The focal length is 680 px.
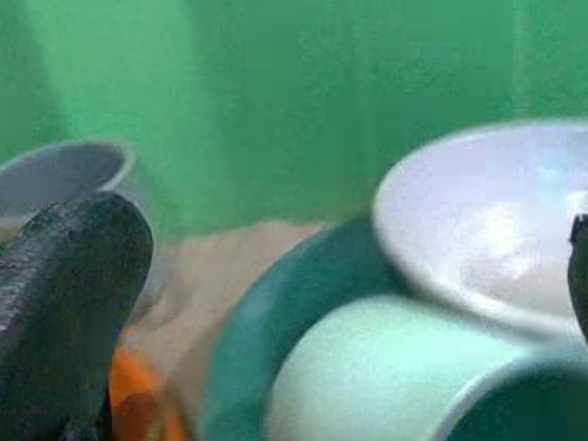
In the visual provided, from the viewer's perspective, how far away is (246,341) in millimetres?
268

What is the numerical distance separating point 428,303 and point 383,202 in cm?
4.9

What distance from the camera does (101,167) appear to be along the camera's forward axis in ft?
1.11

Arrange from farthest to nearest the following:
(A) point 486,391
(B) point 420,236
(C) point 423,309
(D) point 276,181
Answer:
(D) point 276,181
(B) point 420,236
(C) point 423,309
(A) point 486,391

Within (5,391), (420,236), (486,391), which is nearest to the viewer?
(5,391)

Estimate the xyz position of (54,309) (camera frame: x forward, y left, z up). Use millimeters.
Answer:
(72, 25, -9)

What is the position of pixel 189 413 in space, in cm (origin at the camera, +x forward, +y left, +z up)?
(27.7, 4.1, -7.7)

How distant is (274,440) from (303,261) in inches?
4.54

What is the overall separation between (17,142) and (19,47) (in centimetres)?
5.2

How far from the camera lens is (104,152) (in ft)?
1.11

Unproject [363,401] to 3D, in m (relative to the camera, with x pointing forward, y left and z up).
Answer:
(0.170, -0.017, -0.044)

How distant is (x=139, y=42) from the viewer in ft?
1.09

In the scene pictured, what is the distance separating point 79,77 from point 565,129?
0.23m

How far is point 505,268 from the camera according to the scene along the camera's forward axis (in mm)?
283

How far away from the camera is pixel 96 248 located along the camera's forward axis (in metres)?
0.09

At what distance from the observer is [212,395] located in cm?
24.4

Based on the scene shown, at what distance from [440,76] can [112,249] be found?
0.903 feet

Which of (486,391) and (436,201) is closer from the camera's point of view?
(486,391)

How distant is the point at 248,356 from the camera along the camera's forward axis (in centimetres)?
26.2

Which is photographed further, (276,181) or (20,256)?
(276,181)

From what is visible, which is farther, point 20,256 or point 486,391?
point 486,391

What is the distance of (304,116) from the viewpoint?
0.35 metres

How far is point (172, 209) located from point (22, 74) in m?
0.10
